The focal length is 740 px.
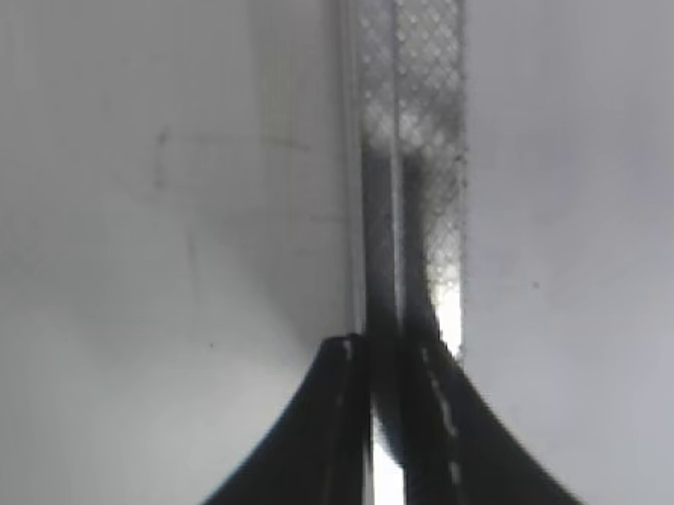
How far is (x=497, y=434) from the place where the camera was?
0.089m

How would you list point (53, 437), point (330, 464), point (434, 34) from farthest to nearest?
1. point (53, 437)
2. point (434, 34)
3. point (330, 464)

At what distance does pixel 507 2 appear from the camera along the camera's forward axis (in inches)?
4.19

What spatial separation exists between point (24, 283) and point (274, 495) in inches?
2.41

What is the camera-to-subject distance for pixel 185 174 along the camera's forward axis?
4.48 inches

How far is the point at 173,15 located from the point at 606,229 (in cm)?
7.5

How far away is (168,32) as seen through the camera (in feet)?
0.348

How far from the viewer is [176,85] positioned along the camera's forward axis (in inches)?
4.29

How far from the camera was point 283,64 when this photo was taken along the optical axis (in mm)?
109

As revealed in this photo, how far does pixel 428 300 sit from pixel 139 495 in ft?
0.204

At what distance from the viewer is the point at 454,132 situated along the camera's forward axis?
4.42 inches

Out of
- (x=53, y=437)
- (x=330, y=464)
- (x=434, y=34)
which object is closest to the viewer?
(x=330, y=464)

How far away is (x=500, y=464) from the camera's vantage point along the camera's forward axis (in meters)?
0.083

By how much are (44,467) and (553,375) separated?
0.088 meters

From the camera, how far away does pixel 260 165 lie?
114 mm

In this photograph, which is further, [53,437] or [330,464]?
[53,437]

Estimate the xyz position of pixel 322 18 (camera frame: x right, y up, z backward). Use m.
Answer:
(-0.002, 0.034, -0.107)

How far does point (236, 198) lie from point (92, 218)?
0.022m

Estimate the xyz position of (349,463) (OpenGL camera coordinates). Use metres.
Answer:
(0.001, -0.023, -0.084)

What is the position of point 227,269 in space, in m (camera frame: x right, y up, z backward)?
(-0.018, -0.003, -0.120)

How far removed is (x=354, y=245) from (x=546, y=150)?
0.034 m
